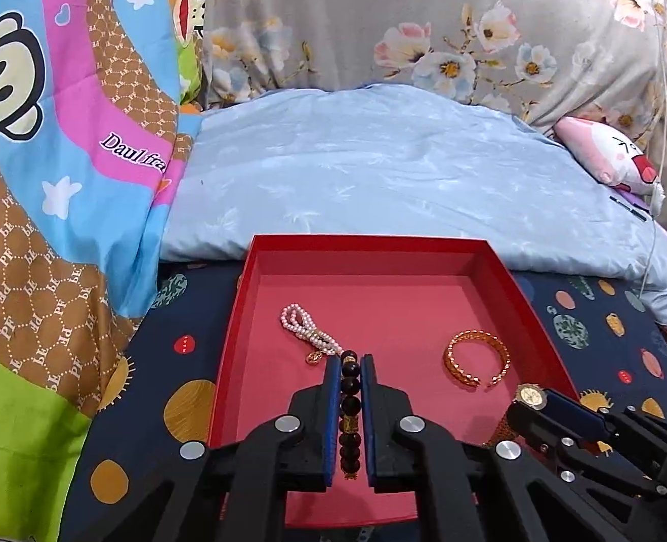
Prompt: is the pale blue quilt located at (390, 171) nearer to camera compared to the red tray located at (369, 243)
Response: No

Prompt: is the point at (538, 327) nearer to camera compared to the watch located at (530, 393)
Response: No

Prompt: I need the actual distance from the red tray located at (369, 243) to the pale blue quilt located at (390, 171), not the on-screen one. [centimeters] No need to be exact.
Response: 21 centimeters

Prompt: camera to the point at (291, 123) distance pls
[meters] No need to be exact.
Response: 0.65 meters

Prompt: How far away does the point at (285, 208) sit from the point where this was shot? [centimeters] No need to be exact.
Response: 35 centimeters

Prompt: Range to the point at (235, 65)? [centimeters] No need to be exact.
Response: 82 centimeters

